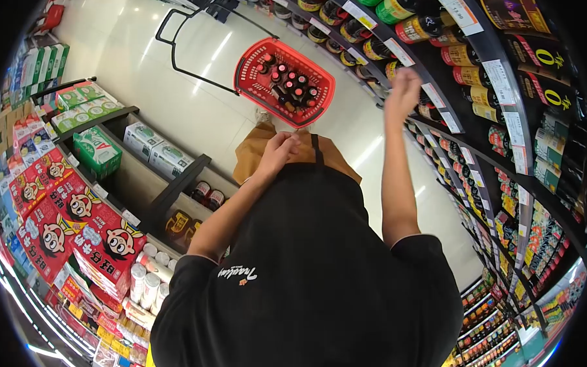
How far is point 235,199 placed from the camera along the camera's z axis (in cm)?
39.7

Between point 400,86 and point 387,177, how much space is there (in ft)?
0.665

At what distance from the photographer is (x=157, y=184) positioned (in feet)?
2.828

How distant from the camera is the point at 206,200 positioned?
1.178 meters

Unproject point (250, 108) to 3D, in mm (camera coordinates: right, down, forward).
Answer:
(-271, -474, 1186)

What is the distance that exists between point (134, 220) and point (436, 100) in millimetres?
1152

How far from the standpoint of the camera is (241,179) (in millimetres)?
573

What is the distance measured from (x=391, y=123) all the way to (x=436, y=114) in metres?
0.430

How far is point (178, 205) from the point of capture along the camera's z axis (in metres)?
0.936

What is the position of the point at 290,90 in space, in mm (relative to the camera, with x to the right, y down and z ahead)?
(-13, -513, 1025)

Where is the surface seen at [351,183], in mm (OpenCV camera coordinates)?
(150, 1, 504)

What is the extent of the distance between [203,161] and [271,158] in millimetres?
976

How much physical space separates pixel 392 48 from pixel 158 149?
4.229 ft

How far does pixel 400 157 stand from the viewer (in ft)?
1.279

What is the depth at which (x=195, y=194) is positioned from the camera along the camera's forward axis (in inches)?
44.96

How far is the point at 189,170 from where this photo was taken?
1.071m

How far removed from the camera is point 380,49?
49.7 cm

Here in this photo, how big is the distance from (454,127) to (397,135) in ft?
1.006
